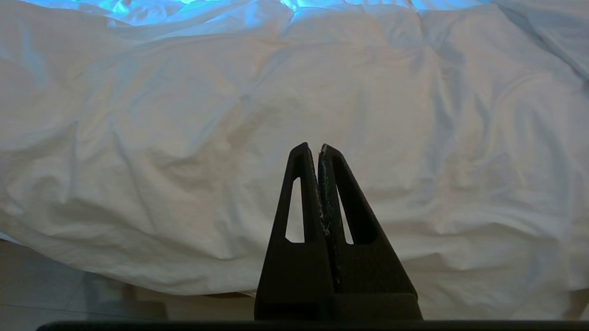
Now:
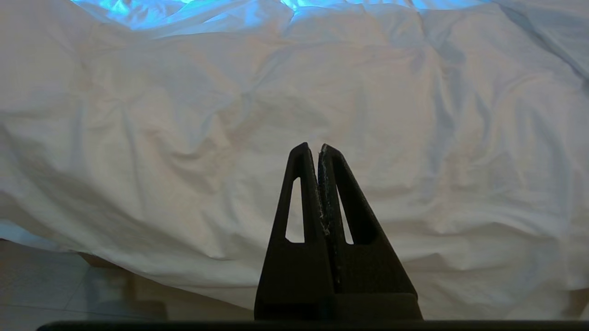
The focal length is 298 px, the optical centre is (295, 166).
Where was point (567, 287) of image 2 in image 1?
[568, 288]
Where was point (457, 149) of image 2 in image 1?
[457, 150]
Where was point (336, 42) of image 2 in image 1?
[336, 43]
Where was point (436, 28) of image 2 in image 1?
[435, 29]
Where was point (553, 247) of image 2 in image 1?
[553, 247]
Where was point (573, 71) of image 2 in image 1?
[572, 71]
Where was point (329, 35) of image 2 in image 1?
[329, 36]
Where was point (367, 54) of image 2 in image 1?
[367, 55]
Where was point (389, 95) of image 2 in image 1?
[389, 96]
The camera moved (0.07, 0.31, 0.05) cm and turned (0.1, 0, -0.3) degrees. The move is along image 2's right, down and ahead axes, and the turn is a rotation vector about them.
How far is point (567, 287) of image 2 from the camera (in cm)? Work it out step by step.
Match in image 1: (568, 288)
Lens distortion: small
With the camera's turn undone = (568, 288) rotated by (-0.1, 0, 0.3) degrees = (568, 290)
Shift in y = 290 - 287 = 3 px, too small to triangulate
Depth ≈ 35.9 cm
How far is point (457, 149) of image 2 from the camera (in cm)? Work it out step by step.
Match in image 1: (457, 150)
Lens distortion: small
With the camera's turn undone = (457, 150) rotated by (-0.1, 0, 0.3) degrees = (457, 151)
Shift in y = 151 - 149 = 2 px, too small to triangulate
Depth ≈ 39.0 cm
